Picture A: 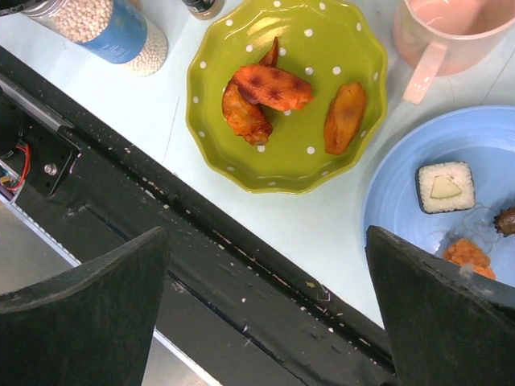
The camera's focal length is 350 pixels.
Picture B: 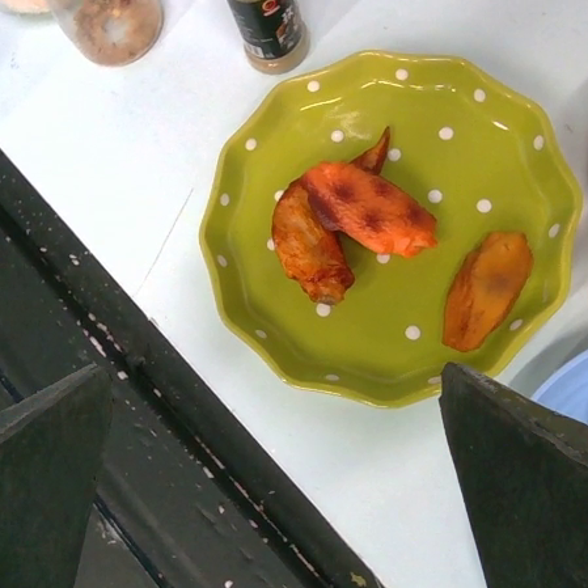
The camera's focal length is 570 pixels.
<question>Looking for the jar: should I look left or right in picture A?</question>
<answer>left</answer>
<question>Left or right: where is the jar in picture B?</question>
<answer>left</answer>
